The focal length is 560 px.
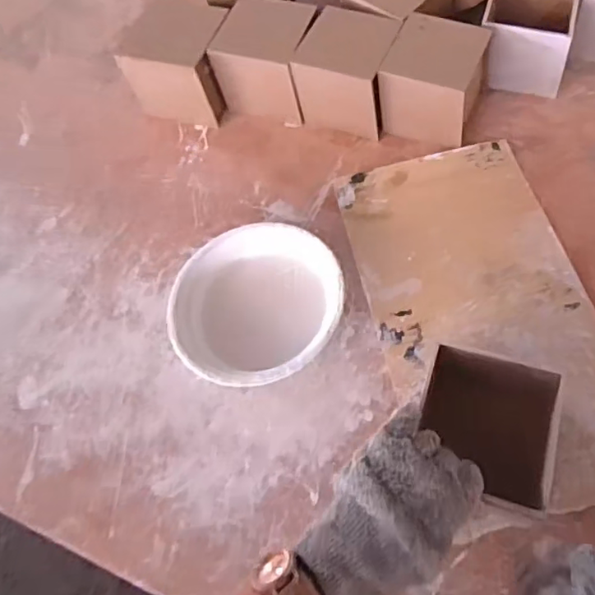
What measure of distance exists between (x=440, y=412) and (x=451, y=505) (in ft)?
0.267

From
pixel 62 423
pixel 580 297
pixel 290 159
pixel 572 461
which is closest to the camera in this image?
pixel 572 461

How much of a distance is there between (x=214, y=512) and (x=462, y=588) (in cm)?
22.8

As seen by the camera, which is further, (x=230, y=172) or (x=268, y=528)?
(x=230, y=172)

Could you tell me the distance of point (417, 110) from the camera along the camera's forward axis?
2.130ft

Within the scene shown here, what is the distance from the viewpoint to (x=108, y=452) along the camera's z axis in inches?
23.98

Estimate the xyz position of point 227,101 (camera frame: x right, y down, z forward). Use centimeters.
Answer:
(-9.1, -26.8, 75.4)

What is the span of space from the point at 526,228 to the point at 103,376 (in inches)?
19.06

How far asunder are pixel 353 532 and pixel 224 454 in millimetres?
231

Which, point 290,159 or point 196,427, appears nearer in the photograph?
point 196,427

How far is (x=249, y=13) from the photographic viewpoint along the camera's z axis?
0.697 m

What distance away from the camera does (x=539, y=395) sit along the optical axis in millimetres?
441

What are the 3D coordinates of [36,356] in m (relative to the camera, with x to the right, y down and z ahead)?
(-0.263, 0.052, 0.668)

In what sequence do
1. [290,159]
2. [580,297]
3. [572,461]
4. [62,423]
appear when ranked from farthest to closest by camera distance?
[290,159], [62,423], [580,297], [572,461]

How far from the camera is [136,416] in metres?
0.623

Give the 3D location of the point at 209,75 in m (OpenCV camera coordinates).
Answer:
(-0.109, -0.290, 0.720)

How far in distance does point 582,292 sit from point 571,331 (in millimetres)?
50

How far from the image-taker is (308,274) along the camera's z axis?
2.033 ft

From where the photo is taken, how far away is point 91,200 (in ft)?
2.460

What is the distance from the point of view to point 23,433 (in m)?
0.636

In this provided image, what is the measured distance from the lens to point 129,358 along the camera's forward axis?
0.655 meters

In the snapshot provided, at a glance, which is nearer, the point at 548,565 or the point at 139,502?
the point at 548,565
